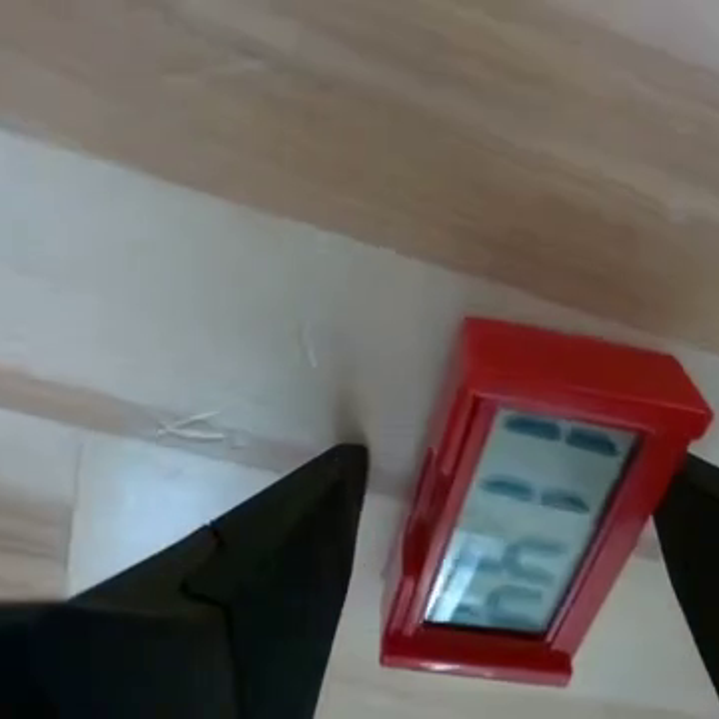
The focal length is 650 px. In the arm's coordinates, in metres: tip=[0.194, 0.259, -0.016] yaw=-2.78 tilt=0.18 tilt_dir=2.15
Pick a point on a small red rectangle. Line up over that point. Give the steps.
Small red rectangle: pixel (542, 498)
Spot straight below the gripper: (506, 472)
Error right in the picture: about 0.002 m
Error up in the picture: about 0.011 m (as if seen from straight overhead; perspective puts the point's pixel below the landing spot)
Picture right, in the arm's axes = (cos(yaw), sin(yaw)) = (cos(-2.78), sin(-2.78)) = (-0.935, -0.354)
Picture up, in the arm's axes = (-sin(yaw), cos(yaw)) = (0.354, -0.935)
Move = error right * picture right + error up * picture up = 0.002 * (-0.935, -0.354) + 0.011 * (0.354, -0.935) = (0.002, -0.011) m
Target = tip + move = (0.194, 0.259) + (0.002, -0.011) = (0.196, 0.248) m
Distance to move = sqrt(0.002^2 + (-0.011)^2) = 0.011 m
Lined up to begin with (within 0.02 m)? 0.011 < 0.02, so yes
